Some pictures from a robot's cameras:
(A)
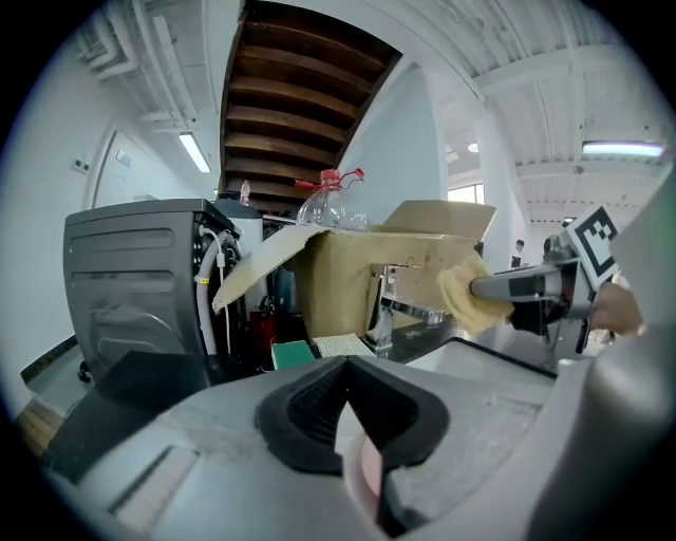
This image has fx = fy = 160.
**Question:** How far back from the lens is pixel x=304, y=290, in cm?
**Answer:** 45.6 centimeters

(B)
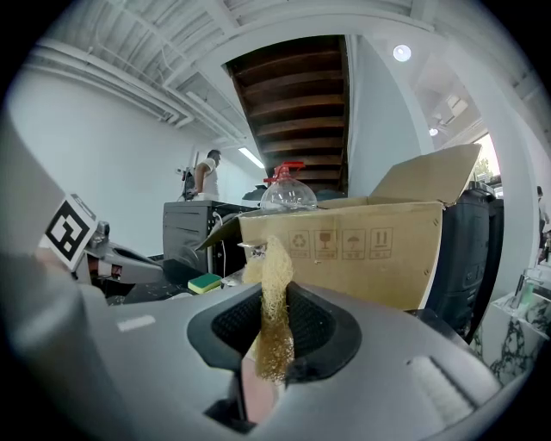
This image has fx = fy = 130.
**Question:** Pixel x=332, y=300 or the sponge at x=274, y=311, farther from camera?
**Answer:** the sponge at x=274, y=311

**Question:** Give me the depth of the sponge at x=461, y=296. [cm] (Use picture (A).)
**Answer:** 18.1 centimeters

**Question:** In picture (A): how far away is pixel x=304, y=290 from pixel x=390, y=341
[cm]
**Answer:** 27.3 centimeters

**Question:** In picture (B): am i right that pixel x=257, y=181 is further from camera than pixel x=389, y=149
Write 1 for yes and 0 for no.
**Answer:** 1

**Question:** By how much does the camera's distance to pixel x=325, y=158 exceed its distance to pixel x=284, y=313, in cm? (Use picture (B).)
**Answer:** 168.0 centimeters

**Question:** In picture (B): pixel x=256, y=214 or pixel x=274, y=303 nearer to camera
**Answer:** pixel x=274, y=303

